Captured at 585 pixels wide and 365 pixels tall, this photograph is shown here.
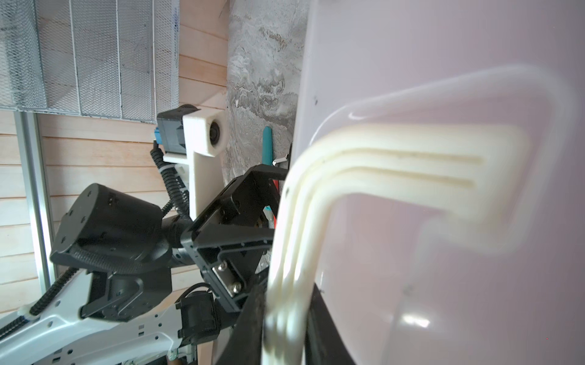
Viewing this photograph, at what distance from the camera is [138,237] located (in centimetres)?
18.7

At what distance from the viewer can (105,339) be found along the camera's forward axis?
332 millimetres

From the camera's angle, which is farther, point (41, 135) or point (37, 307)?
point (41, 135)

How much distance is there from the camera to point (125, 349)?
1.097 feet

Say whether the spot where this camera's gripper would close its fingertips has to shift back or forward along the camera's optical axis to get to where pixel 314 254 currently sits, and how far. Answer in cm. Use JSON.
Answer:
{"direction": "back", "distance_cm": 1.9}

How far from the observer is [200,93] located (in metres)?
0.633

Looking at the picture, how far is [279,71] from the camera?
0.340m

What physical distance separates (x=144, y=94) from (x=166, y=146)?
0.475m

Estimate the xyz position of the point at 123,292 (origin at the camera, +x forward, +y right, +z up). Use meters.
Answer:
(0.212, -0.160, -0.110)

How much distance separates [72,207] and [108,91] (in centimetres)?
44.4

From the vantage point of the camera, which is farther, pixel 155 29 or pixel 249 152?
pixel 155 29

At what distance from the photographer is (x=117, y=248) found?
177 millimetres

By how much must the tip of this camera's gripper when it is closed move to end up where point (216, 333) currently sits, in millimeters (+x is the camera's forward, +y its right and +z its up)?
(301, -118, -229)

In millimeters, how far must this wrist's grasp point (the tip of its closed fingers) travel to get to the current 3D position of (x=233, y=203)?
108

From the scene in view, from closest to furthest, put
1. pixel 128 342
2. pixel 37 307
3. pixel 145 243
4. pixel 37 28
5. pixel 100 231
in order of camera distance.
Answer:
1. pixel 100 231
2. pixel 145 243
3. pixel 37 307
4. pixel 128 342
5. pixel 37 28

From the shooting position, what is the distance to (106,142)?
548mm

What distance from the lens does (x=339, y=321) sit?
207 millimetres

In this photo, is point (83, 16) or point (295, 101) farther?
point (83, 16)

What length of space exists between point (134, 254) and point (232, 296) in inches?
4.20

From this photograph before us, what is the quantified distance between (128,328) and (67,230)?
0.285 meters

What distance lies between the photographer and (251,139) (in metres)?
0.446

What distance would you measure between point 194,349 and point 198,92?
1.998 feet

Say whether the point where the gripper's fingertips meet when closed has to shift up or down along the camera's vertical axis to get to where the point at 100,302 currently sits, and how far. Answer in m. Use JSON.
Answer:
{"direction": "down", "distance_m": 0.072}

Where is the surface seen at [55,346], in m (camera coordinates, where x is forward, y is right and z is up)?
(0.232, -0.253, -0.180)

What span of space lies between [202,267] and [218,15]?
0.702m

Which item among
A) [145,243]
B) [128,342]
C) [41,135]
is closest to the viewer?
[145,243]

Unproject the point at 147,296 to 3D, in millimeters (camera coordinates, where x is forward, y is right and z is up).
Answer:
(219, -140, -118)
